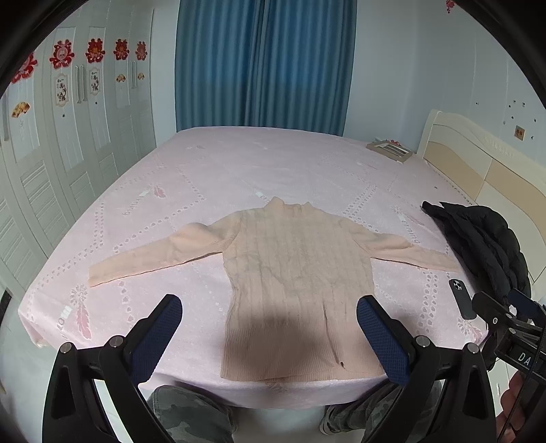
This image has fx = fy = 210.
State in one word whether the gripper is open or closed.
Open
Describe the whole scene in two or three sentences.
A beige long-sleeved top is spread out flat on a bed with a pale pink cover, with a dark bundled garment and a small black device to its right. Blue curtains hang behind the bed, and white wardrobe doors with red decorations line the left side. Black gripper jaws frame the bottom of the view, with someone's camouflage-clad legs partly visible below.
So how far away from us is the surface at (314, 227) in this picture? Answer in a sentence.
I'd estimate 0.588m.
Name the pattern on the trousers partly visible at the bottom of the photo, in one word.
Camouflage
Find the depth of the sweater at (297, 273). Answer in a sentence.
Its depth is about 0.459m.
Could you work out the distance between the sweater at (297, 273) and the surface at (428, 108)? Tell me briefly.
Straight line: 2.315m.
